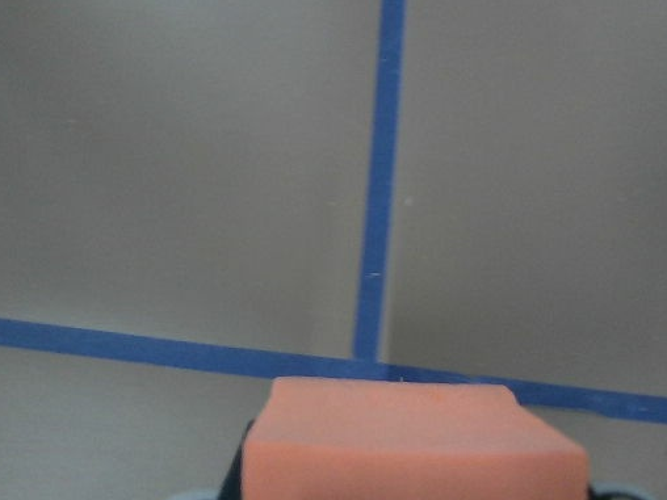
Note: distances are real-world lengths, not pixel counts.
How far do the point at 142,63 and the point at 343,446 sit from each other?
0.601 ft

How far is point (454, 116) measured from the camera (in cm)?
23.6

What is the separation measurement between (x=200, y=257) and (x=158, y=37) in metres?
0.090

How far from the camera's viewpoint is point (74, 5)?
0.241 metres

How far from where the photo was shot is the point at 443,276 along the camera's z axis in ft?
0.754

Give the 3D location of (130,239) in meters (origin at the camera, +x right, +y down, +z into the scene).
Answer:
(-0.077, -0.004, 0.232)

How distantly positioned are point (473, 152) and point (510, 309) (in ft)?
0.201

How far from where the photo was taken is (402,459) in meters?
0.112

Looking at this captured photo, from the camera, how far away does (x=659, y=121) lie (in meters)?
0.235

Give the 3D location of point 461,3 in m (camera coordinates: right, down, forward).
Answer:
(0.051, -0.099, 0.240)

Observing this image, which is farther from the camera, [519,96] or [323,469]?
[519,96]

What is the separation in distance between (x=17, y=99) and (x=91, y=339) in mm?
98

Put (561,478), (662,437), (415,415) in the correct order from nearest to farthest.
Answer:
(561,478)
(415,415)
(662,437)

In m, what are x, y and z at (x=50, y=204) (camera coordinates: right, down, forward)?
(-0.107, -0.018, 0.233)

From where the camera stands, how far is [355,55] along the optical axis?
238 millimetres

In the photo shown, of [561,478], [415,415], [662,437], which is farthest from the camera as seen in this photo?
[662,437]

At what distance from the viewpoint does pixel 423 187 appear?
233 millimetres

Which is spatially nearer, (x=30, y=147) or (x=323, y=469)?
(x=323, y=469)

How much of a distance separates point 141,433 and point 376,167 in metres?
0.131

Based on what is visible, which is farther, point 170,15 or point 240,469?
point 170,15

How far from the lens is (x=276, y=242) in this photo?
0.231m

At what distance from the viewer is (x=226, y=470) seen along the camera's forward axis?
223 mm

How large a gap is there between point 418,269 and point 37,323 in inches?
5.63
